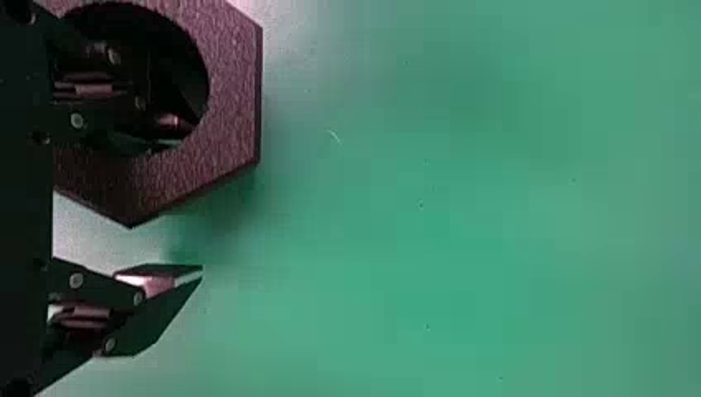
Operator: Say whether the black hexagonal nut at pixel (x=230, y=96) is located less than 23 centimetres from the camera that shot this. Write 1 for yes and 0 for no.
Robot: 1
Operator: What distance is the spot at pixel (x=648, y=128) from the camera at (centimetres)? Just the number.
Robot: 25.6
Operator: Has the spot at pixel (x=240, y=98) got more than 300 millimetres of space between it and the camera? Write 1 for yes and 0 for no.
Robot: 0
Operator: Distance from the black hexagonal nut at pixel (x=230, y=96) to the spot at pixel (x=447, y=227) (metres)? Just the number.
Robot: 0.141
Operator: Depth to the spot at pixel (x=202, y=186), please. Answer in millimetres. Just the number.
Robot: 126
